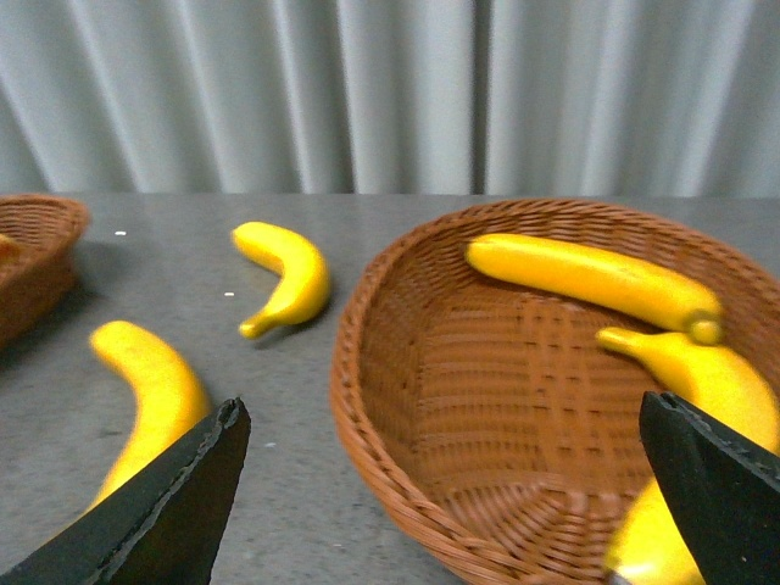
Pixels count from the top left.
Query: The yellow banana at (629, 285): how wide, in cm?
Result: 3.7 centimeters
